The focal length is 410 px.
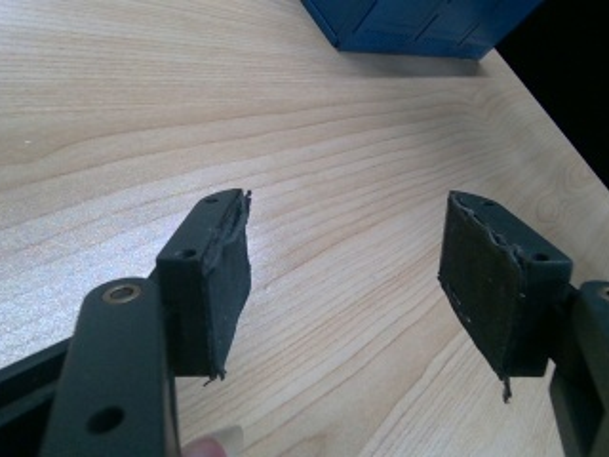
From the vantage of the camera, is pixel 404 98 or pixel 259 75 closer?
pixel 259 75

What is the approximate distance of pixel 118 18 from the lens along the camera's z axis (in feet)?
0.614

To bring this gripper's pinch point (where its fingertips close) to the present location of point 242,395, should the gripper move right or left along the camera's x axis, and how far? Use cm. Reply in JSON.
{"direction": "left", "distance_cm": 2.8}

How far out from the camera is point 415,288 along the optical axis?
7.86 inches

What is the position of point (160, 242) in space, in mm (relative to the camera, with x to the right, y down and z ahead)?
(-49, 5, 143)

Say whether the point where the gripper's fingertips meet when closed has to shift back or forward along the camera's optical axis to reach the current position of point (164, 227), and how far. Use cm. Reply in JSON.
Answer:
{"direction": "forward", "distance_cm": 3.9}

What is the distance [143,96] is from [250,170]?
5.2 centimetres

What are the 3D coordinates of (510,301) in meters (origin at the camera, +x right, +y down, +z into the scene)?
(0.040, 0.014, 0.078)

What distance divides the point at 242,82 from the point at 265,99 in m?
0.014

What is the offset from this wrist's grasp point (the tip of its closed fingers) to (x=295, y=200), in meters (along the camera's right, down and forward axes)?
(-0.012, -0.008, 0.080)

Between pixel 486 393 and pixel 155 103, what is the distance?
195 mm

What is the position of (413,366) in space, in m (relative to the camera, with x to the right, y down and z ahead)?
(0.047, 0.059, 0.174)

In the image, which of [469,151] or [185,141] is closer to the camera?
[185,141]

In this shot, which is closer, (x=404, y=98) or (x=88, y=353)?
(x=88, y=353)

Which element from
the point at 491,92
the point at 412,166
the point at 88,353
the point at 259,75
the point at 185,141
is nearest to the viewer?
the point at 88,353

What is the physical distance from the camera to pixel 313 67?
0.254m

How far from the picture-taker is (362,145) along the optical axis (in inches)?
9.42

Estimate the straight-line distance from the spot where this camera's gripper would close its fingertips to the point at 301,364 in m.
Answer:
0.067

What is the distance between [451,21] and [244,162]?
0.832 feet

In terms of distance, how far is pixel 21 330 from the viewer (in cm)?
11.0

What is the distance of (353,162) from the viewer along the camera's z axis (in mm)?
225

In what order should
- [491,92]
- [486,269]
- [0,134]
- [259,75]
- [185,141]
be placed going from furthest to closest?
[491,92], [259,75], [185,141], [0,134], [486,269]

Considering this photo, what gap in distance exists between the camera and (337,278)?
0.579ft

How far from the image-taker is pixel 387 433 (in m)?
0.150

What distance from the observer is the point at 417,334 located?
0.185 m

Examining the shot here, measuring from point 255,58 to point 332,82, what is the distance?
0.053 m

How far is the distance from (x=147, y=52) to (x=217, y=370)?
0.512 ft
